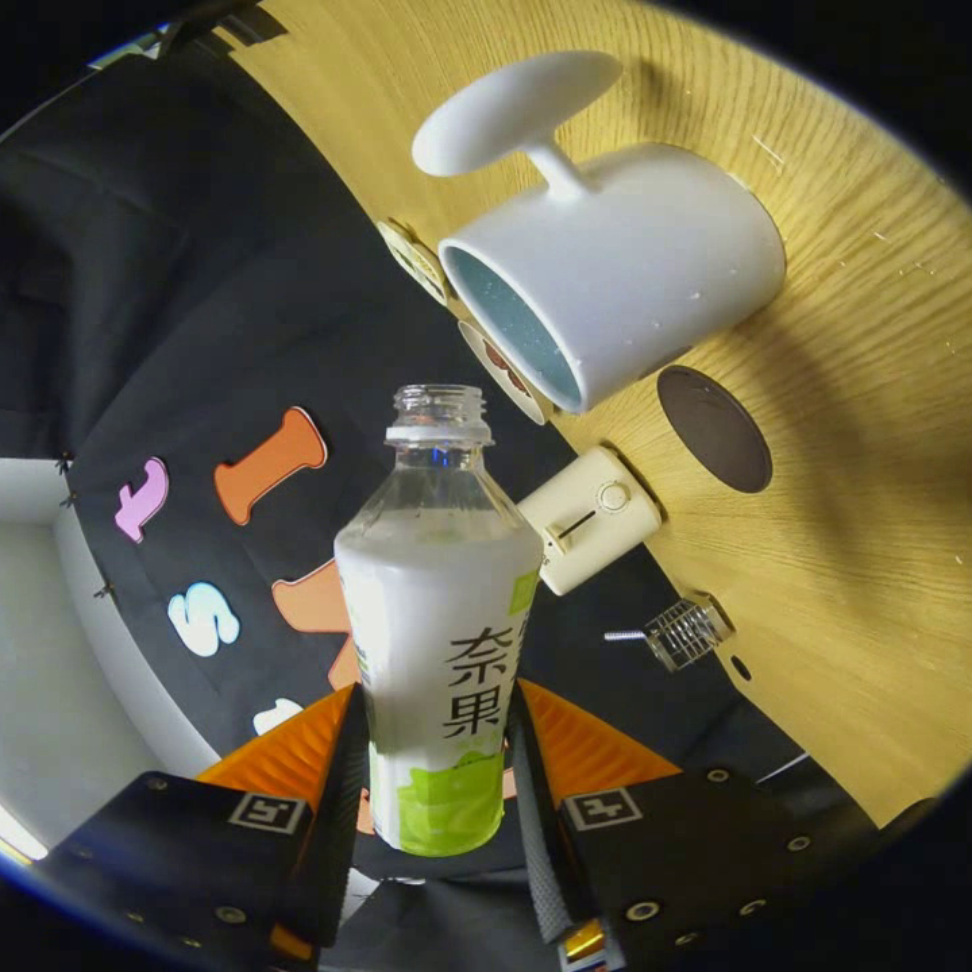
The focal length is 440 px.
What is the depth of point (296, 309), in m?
0.888
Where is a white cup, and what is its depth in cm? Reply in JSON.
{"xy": [629, 270], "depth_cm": 7.9}
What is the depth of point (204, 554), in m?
0.968
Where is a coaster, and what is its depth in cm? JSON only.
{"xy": [713, 428], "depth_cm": 19.7}
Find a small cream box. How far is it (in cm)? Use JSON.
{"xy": [587, 520], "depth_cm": 40.8}
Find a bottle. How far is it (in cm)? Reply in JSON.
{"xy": [438, 635], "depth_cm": 9.9}
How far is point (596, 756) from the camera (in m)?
0.088
